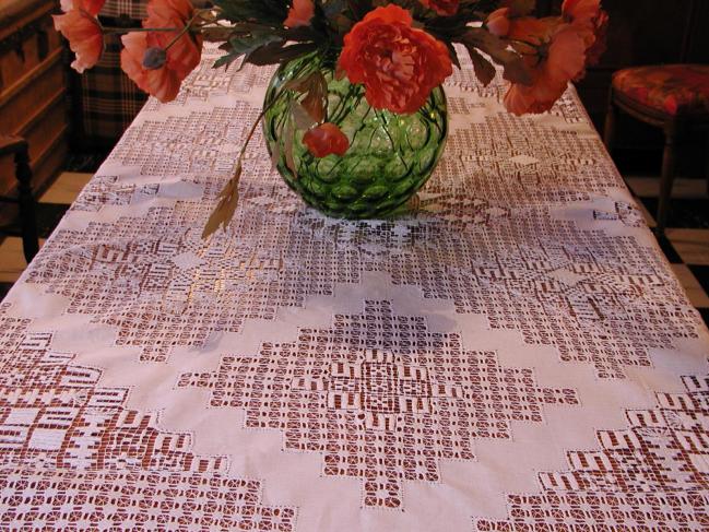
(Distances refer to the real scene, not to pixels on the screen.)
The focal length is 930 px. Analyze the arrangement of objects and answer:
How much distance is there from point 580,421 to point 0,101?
7.53ft

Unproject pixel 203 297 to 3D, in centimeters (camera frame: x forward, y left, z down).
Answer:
(121, 20, 4)

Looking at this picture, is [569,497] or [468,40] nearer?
[569,497]

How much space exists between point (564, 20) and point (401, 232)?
1.26 ft

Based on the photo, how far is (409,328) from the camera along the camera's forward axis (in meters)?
1.16

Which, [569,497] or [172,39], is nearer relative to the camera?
[569,497]

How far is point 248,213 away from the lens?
1.43m

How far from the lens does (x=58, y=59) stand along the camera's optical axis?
131 inches

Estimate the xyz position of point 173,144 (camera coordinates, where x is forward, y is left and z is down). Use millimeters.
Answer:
(1645, 322, -215)

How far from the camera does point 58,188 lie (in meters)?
3.26

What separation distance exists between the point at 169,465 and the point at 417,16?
626 millimetres

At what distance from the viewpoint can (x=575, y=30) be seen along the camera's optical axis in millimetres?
1150

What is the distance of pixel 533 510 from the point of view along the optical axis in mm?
879

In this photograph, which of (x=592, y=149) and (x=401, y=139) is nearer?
(x=401, y=139)

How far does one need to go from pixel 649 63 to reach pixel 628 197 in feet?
7.01

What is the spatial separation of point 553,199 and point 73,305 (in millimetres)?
767

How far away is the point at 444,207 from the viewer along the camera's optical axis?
1469 millimetres

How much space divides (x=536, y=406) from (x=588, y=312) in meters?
0.22

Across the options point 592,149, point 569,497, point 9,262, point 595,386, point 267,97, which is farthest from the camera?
point 9,262

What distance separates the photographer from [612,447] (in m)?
0.96

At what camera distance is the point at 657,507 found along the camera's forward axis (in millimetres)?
881

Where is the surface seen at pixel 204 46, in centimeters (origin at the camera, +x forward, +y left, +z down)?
(207, 33, -49)

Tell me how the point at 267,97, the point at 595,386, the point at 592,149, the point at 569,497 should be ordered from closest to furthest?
the point at 569,497 → the point at 595,386 → the point at 267,97 → the point at 592,149
